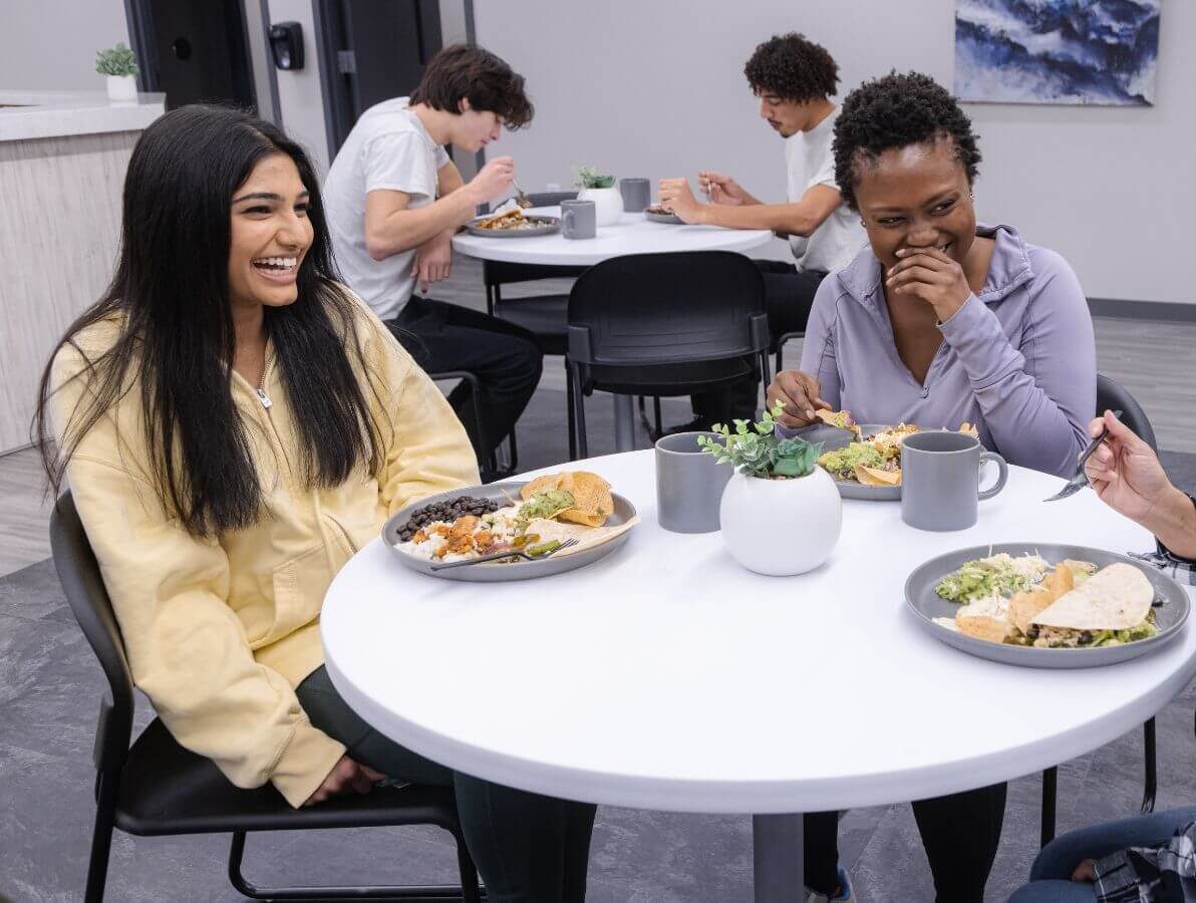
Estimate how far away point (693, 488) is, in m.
1.418
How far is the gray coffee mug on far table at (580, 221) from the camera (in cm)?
342.2
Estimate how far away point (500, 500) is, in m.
1.316
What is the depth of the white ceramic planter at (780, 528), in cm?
126.8
